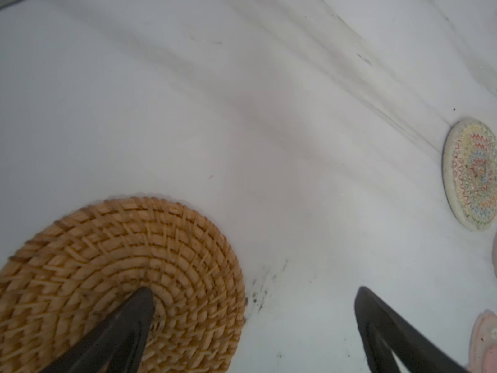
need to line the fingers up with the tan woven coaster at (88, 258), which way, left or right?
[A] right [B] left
B
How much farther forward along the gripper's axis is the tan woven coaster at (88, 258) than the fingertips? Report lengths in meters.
0.007m.
